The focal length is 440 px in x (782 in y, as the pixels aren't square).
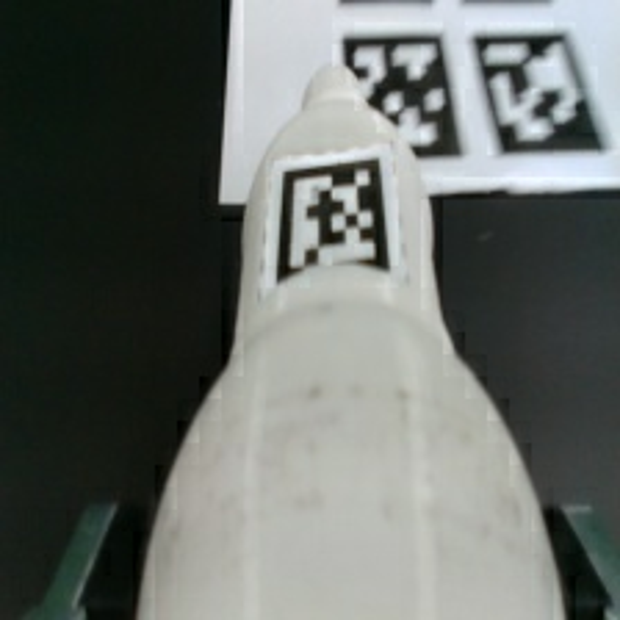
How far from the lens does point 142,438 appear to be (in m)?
0.14

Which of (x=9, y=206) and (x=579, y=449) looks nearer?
(x=579, y=449)

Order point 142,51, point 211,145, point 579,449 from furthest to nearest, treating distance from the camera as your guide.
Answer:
point 142,51 → point 211,145 → point 579,449

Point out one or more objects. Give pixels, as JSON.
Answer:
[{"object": "white bulb", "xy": [333, 388]}, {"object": "marker board", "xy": [278, 125]}]

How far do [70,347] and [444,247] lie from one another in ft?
0.44

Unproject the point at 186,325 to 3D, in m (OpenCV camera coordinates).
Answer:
(-0.044, 0.004, 0.151)

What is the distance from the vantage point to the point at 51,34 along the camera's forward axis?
0.673 ft

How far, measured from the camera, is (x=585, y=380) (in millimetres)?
147

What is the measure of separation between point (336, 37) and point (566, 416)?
0.437 ft

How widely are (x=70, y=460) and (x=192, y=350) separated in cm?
4.0

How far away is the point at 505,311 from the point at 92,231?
0.499 feet

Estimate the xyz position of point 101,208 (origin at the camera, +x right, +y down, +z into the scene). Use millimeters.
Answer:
(-82, -21, 169)

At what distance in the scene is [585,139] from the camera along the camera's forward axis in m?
0.19

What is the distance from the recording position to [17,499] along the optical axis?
5.13 inches

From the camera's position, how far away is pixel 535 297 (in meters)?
0.16

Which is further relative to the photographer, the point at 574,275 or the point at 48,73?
the point at 48,73

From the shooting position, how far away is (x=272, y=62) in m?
0.20

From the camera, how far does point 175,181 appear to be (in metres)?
0.17
